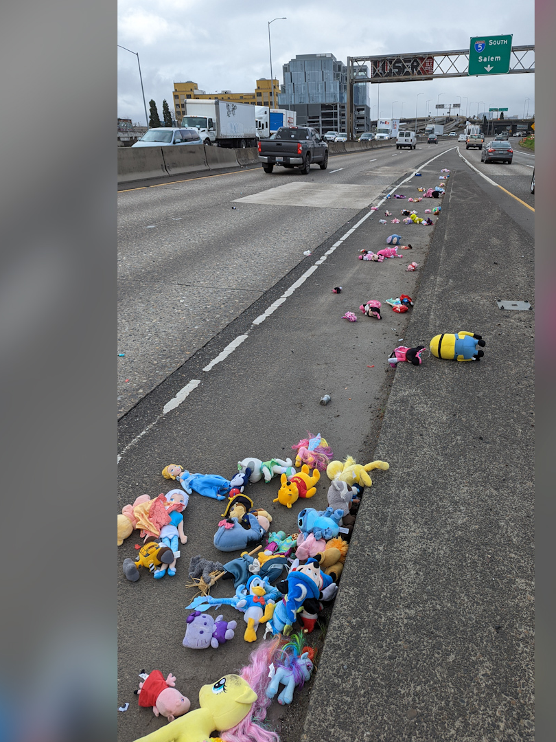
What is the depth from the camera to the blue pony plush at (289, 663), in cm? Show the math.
Edges: (302, 630), (272, 699)
Physical size across the view ~ 24.8 cm
Size in pixels = sqrt((302 - 272)**2 + (699 - 630)**2) = 75 px
Focal length ~ 710 px
Distance from the camera = focal length * physical size / size in pixels = 710 * 24.8 / 75 = 234.8 cm
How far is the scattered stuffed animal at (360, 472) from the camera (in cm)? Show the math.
Edges: (330, 461), (386, 470)
Physical size across the view ~ 28.4 cm
Size in pixels = sqrt((386 - 330)**2 + (470 - 461)**2) = 57 px
Distance from the camera = focal length * physical size / size in pixels = 710 * 28.4 / 57 = 353.8 cm
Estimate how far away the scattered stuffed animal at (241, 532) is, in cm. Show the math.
Edges: (213, 539), (268, 525)
Physical size across the view ~ 25.1 cm
Size in pixels = sqrt((268 - 213)**2 + (539 - 525)**2) = 57 px
Distance from the camera = focal length * physical size / size in pixels = 710 * 25.1 / 57 = 312.6 cm
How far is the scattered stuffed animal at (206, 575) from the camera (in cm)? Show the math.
Edges: (190, 560), (226, 573)
Physical size across the view ~ 16.1 cm
Size in pixels = sqrt((226 - 190)**2 + (573 - 560)**2) = 38 px
Distance from the camera = focal length * physical size / size in pixels = 710 * 16.1 / 38 = 300.8 cm
